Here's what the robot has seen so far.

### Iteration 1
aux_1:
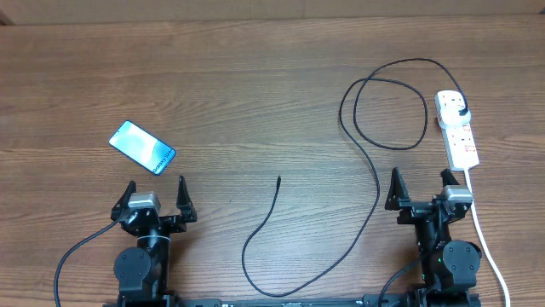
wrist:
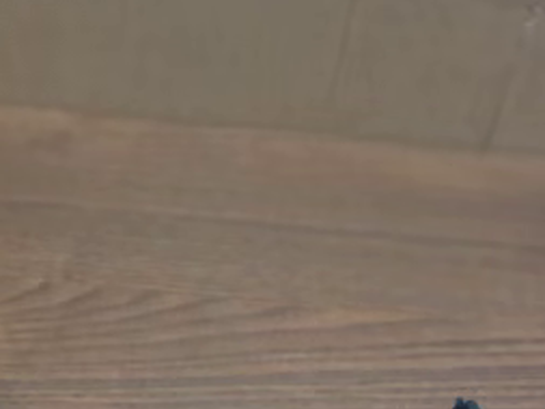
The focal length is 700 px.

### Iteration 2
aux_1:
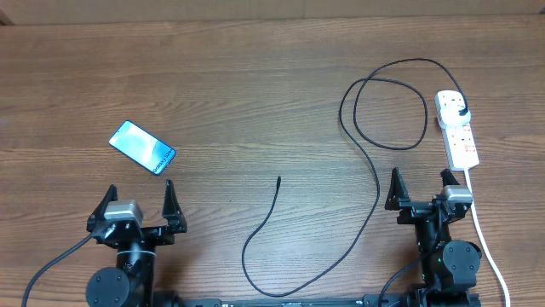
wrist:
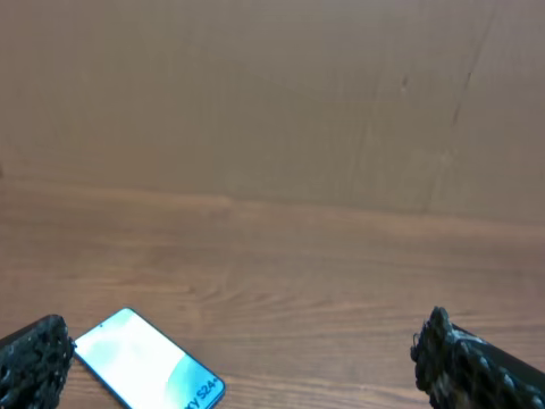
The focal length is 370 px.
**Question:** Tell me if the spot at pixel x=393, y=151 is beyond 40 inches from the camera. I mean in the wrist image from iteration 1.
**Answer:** no

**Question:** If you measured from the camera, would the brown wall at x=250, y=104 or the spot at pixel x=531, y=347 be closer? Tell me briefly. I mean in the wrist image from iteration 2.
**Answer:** Should be the spot at pixel x=531, y=347.

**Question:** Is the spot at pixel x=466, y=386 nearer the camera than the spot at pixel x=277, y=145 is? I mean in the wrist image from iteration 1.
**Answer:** yes

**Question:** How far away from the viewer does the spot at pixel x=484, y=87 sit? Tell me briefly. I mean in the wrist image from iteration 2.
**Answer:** The spot at pixel x=484, y=87 sits about 23.8 inches away.

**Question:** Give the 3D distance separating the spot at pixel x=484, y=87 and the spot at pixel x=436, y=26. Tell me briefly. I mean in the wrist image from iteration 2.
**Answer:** Around 5.1 inches.

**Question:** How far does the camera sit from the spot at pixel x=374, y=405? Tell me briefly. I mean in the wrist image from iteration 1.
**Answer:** 14.0 inches, roughly.

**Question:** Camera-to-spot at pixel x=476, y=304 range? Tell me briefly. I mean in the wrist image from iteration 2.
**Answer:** Roughly 19.7 inches.

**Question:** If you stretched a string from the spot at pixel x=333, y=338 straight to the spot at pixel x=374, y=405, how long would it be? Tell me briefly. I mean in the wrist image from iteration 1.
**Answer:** My estimate is 1.9 inches.

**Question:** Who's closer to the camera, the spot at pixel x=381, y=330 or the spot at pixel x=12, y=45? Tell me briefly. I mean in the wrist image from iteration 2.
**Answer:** The closer one is the spot at pixel x=381, y=330.

